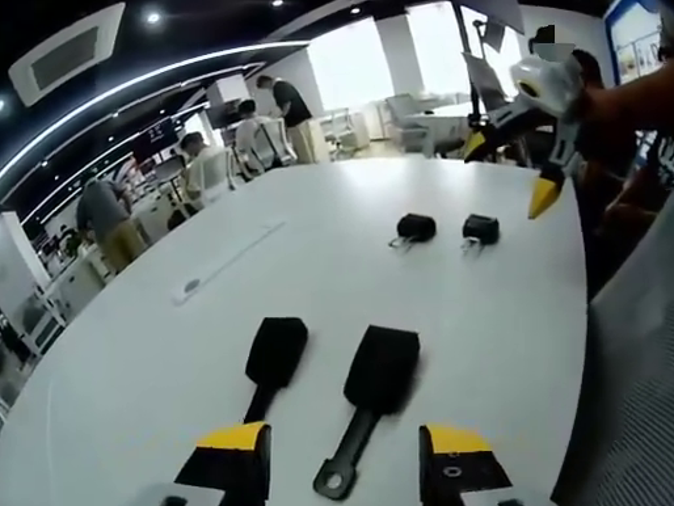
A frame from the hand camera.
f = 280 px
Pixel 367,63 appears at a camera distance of 158.5 inches.
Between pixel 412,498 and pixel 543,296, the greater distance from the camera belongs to pixel 543,296.
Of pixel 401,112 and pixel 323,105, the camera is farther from pixel 323,105.
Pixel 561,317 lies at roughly 9.0 inches from the camera.
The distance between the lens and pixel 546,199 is 9.2 inches.
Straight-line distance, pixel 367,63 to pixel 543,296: 199.6 inches.
